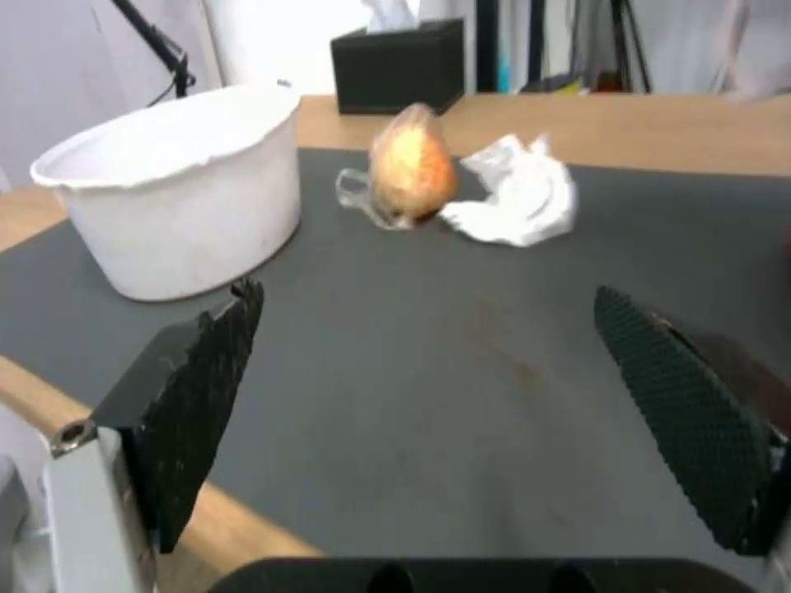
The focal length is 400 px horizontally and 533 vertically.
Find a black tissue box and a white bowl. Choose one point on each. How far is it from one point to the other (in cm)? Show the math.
Black tissue box: at (386, 71), depth ≈ 66.7 cm
White bowl: at (180, 190), depth ≈ 30.0 cm
Offset in the image plane ≈ 26.2 cm
Depth offset = 66.7 − 30.0 = 36.7 cm
Distance = √(offset in the image plane² + depth offset²) = √(26.2² + 36.7²) = 45.1 cm
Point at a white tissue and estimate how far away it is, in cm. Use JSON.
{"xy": [528, 208], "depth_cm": 35.4}
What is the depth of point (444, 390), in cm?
24.5
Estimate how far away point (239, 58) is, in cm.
96.1
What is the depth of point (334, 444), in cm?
22.7
